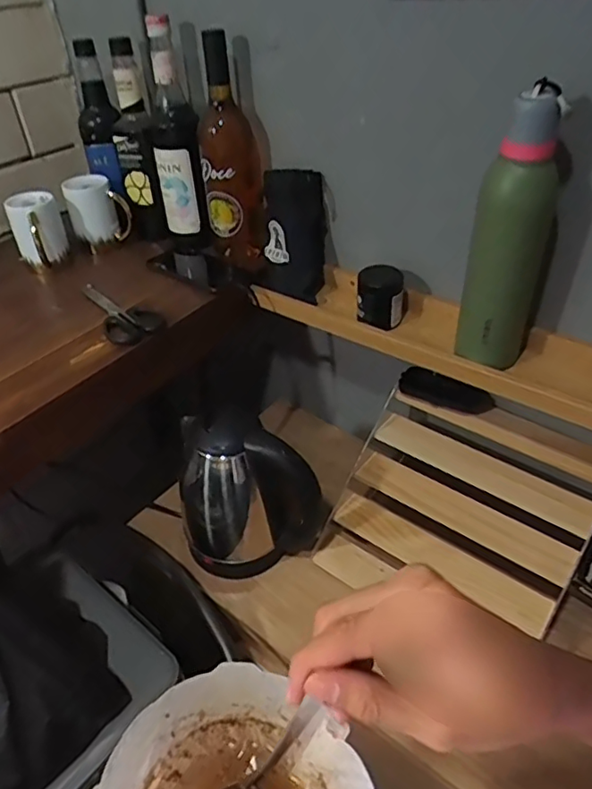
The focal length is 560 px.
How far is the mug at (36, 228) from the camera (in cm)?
81.6
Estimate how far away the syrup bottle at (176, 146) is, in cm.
82.6
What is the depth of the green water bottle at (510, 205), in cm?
60.5
